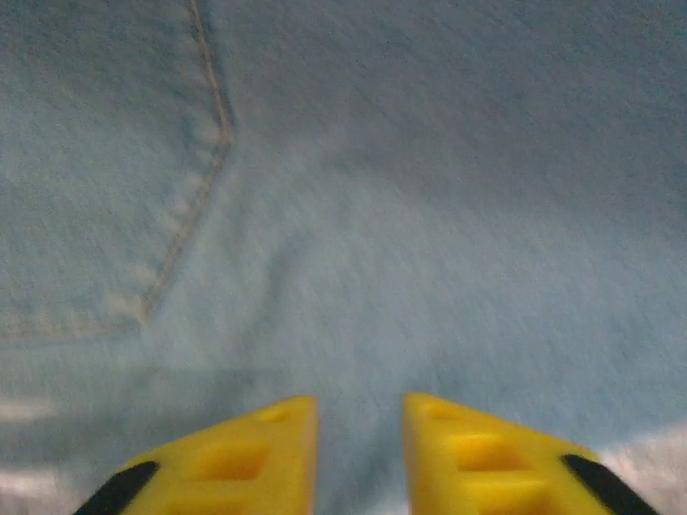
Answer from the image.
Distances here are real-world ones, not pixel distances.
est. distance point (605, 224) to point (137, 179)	22.1 centimetres.
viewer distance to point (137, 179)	15.7 centimetres.
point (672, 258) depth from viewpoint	23.1 centimetres.
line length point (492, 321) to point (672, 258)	11.7 centimetres.
